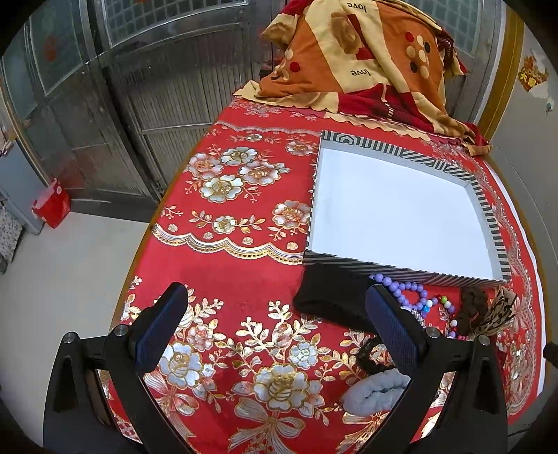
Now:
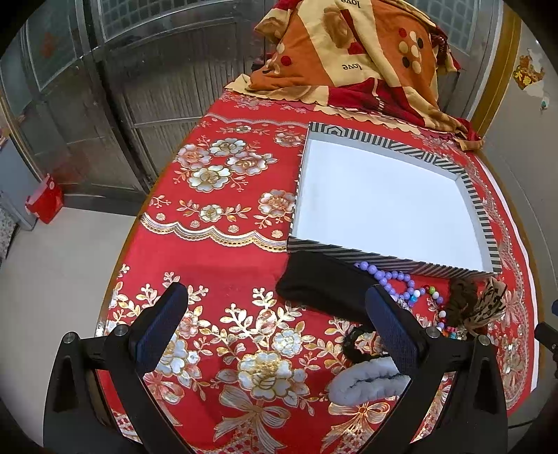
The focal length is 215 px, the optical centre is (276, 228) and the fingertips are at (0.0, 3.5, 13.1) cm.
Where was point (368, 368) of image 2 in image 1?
[383, 379]
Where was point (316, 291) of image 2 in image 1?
[331, 303]
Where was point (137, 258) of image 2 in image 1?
[149, 270]
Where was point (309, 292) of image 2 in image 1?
[325, 304]
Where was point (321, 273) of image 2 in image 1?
[337, 286]
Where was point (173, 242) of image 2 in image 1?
[186, 254]
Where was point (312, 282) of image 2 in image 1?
[329, 296]
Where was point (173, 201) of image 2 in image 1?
[185, 212]
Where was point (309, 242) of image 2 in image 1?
[325, 256]
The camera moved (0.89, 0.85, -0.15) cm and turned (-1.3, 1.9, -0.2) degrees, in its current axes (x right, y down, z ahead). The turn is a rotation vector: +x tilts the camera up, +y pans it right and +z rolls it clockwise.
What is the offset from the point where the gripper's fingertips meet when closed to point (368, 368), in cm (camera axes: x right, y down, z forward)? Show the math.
In image 1: (383, 379)
Lens distortion: too large to triangulate
Estimated depth: about 13.8 cm
Right of the camera: about 7.6 cm
Down from the camera: about 11.5 cm
From the fingertips = (right, down, depth) - fingertips = (7.6, 11.5, 13.8) - (0.0, 3.5, 13.1) = (7.6, 8.0, 0.7) cm
If I closed now, would that point be between the fingertips? no
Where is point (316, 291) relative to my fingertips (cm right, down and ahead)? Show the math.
In image 1: (331, 303)
Lens distortion: small
Corrected for the turn = (331, 303) rotated by (1.3, -1.9, 0.2) degrees = (323, 297)
Disparity in x = 323 - 316 = 7 px, too small to triangulate
Estimated depth: about 18.5 cm
Right of the camera: about 3.6 cm
Down from the camera: about 5.6 cm
From the fingertips = (right, down, depth) - fingertips = (3.6, 5.6, 18.5) - (0.0, 3.5, 13.1) = (3.6, 2.1, 5.4) cm
If I closed now, would that point be between the fingertips? no
